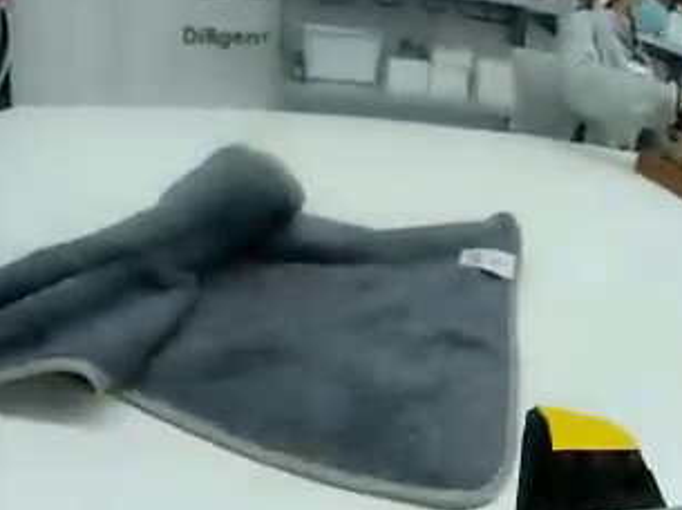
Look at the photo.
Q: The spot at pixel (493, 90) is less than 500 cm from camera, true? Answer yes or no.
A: yes
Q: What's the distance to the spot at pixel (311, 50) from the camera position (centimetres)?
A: 224 cm
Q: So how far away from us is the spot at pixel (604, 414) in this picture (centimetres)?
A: 27 cm
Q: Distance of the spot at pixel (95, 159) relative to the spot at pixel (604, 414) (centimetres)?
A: 71 cm
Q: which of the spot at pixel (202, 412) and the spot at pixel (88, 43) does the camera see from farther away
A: the spot at pixel (88, 43)
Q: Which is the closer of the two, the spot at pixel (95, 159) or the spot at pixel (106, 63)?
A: the spot at pixel (95, 159)
